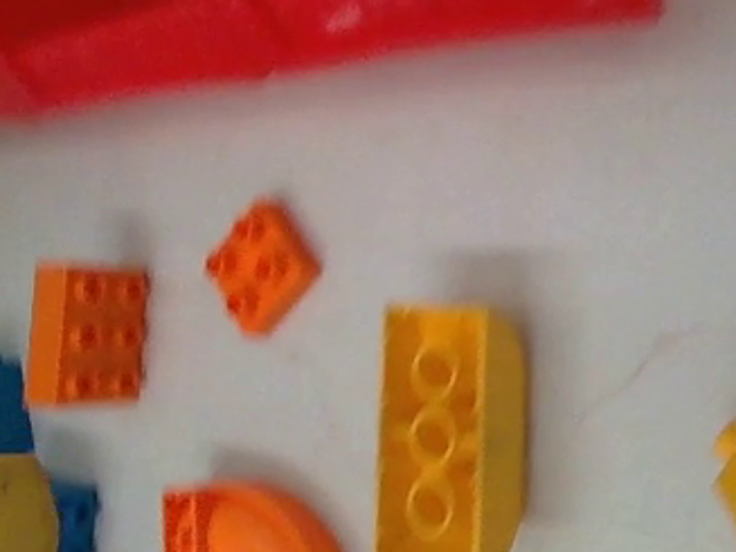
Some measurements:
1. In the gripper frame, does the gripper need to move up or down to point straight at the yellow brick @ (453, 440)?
down
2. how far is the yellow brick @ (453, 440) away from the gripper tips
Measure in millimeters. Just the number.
119
